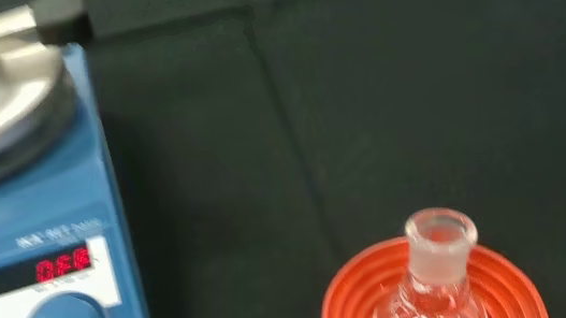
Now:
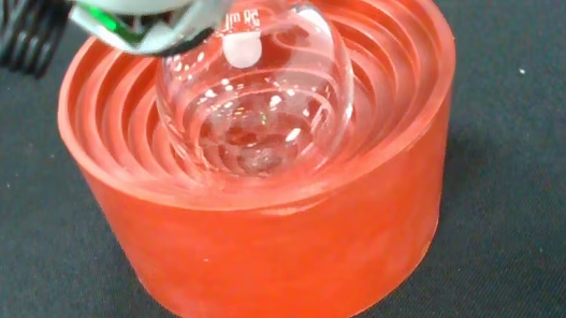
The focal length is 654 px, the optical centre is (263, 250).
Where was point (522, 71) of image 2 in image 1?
out of view
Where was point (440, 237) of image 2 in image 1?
out of view
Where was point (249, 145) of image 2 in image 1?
out of view
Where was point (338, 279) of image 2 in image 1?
out of view
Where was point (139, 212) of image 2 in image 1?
out of view
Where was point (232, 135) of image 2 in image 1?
out of view
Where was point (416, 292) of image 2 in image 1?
out of view
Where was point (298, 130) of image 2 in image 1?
out of view
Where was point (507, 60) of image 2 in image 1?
out of view
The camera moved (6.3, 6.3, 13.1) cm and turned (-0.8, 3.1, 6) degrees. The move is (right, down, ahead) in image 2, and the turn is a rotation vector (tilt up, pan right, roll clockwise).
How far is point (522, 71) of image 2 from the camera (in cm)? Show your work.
In image 1: out of view, so can't triangulate
Depth by eye: about 21.5 cm
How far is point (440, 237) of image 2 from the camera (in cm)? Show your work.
In image 1: out of view, so can't triangulate
Depth by eye: about 17.8 cm
